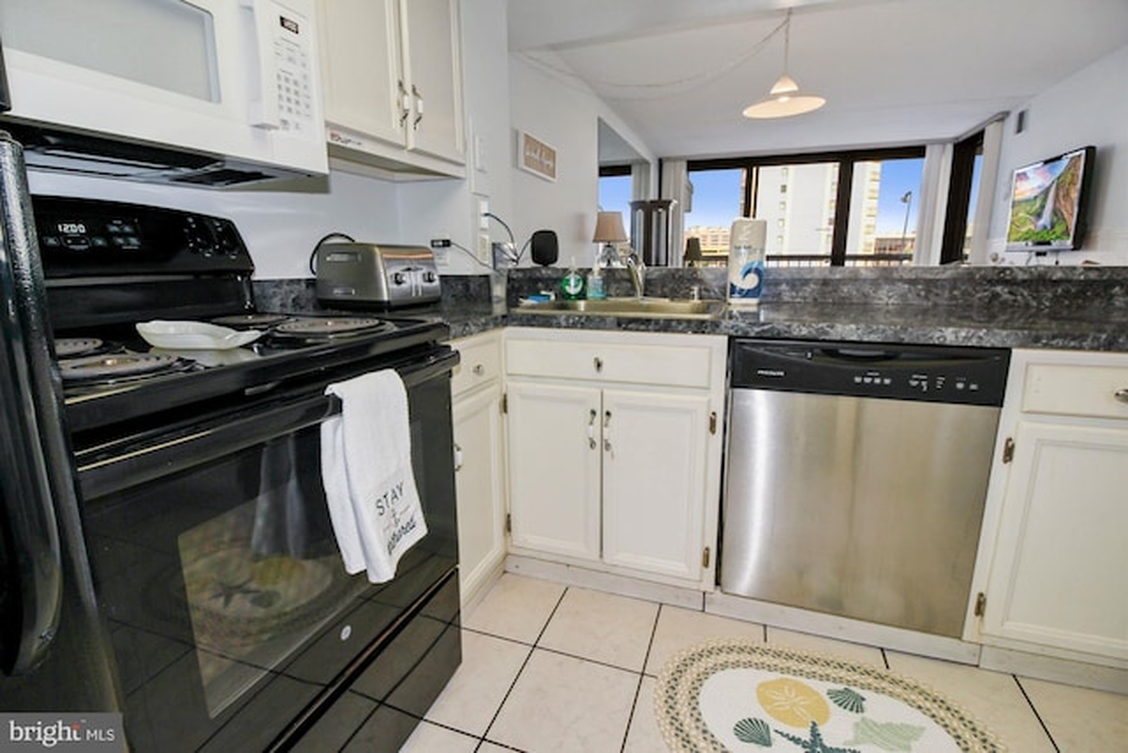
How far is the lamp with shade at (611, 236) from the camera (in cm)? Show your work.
Edges: (608, 210), (612, 268)
Physical size ~ 40.5 cm
Apparent size = sqrt((612 - 608)**2 + (268 - 210)**2) = 58 px
Focal length ~ 530 px
Distance = focal length * physical size / apparent size = 530 * 40.5 / 58 = 370.1 cm
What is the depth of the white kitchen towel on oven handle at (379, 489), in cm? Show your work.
Edges: (354, 378), (385, 583)
Physical size ~ 35.3 cm
Apparent size = sqrt((385 - 354)**2 + (583 - 378)**2) = 207 px
Distance = focal length * physical size / apparent size = 530 * 35.3 / 207 = 90.4 cm
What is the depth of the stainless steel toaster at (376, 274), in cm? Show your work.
Edges: (314, 273), (440, 276)
Physical size ~ 36.4 cm
Apparent size = sqrt((440 - 314)**2 + (276 - 273)**2) = 126 px
Distance = focal length * physical size / apparent size = 530 * 36.4 / 126 = 153.1 cm
